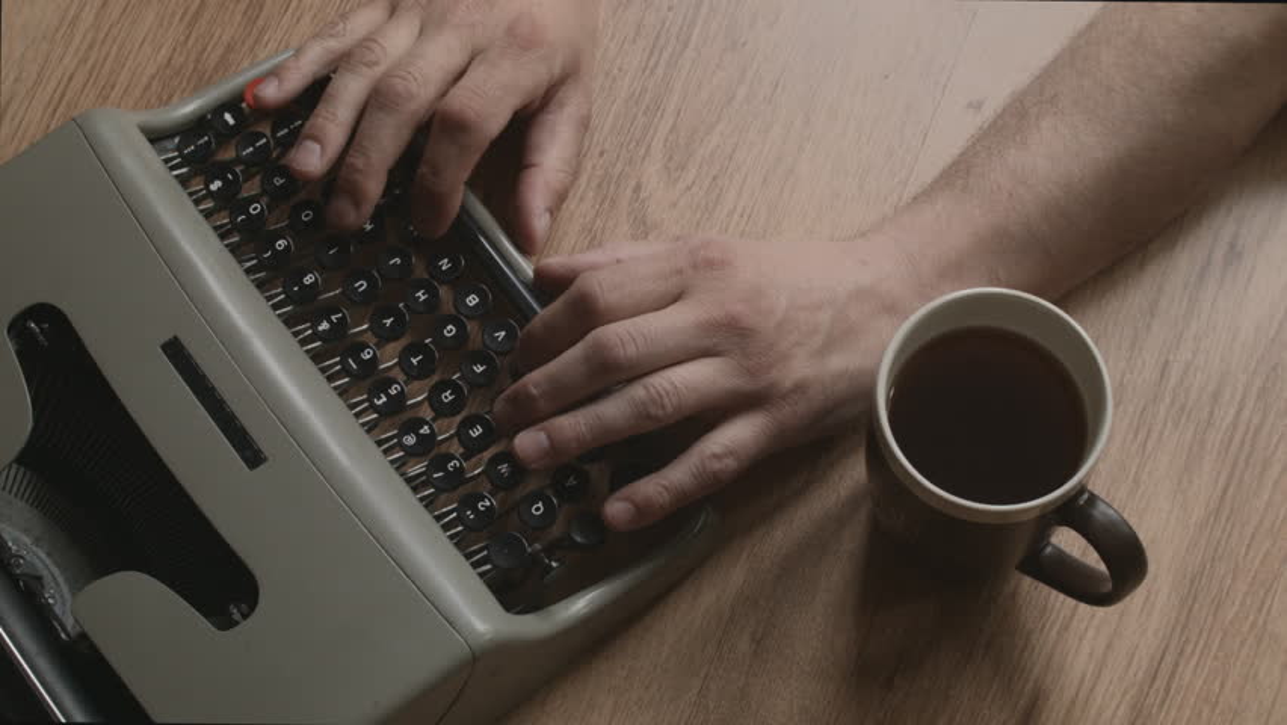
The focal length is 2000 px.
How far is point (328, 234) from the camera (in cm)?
79.3
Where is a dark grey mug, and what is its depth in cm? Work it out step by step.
Pixel: (1015, 521)
Edge pixels: (934, 301), (1079, 600)
Size in pixels = sqrt((1079 - 934)**2 + (600 - 301)**2) = 332 px
Actual size ~ 11.7 cm
Depth = focal length * actual size / size in pixels = 2000 * 11.7 / 332 = 70.5 cm
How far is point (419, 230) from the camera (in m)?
0.796
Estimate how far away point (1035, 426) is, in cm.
71.9
